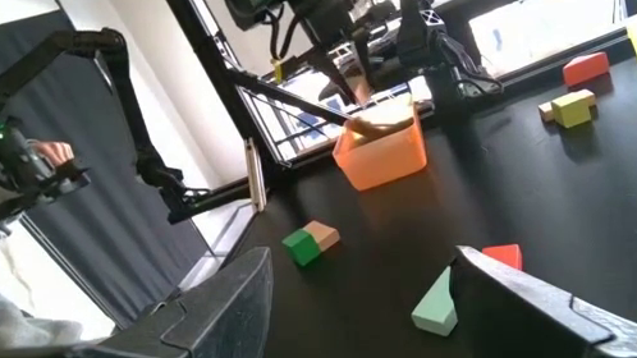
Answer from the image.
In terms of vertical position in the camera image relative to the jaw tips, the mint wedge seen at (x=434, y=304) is further down.
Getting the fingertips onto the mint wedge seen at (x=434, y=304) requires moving 73 mm right, 142 mm down and 180 mm forward.
